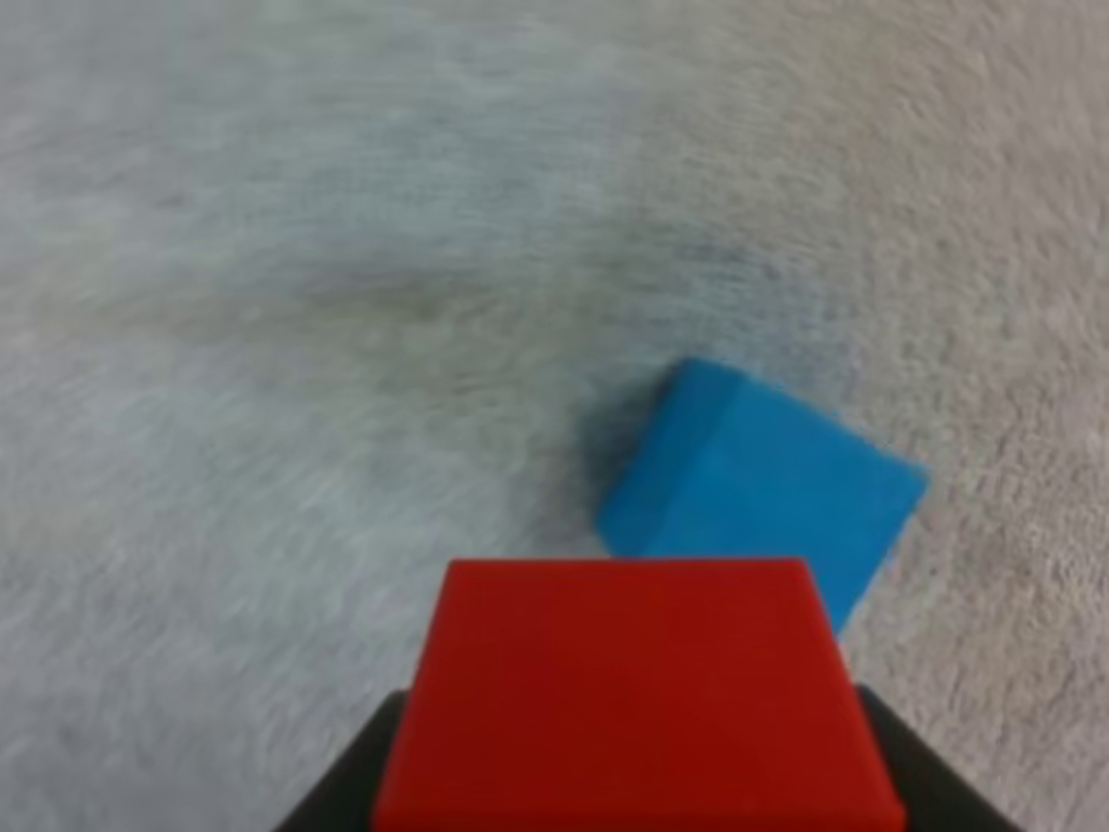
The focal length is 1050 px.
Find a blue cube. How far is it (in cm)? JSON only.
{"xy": [761, 487], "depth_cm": 18.4}
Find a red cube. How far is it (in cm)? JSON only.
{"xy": [640, 692], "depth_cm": 8.8}
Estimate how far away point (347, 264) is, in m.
0.204
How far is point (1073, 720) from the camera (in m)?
0.254
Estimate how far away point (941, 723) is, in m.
0.248
